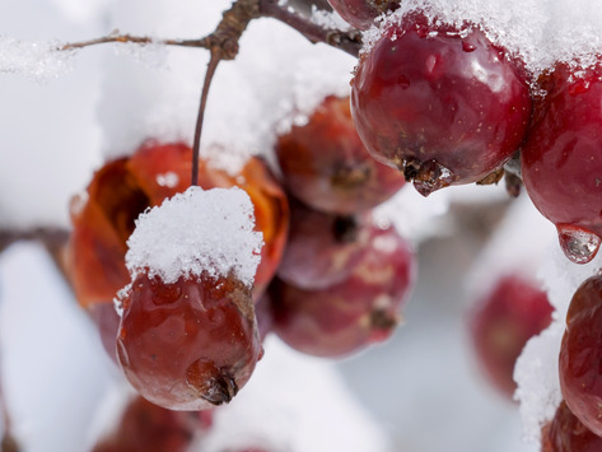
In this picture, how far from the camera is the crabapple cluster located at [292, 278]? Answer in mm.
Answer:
The crabapple cluster located at [292, 278] has a depth from the camera of 179 millimetres.
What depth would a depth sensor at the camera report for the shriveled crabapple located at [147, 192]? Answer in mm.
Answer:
The z-distance from the camera to the shriveled crabapple located at [147, 192] is 161 millimetres.
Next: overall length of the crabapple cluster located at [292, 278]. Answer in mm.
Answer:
The length of the crabapple cluster located at [292, 278] is about 40 millimetres.
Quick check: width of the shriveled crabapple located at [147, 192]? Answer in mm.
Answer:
Edge to edge, the shriveled crabapple located at [147, 192] spans 22 millimetres.
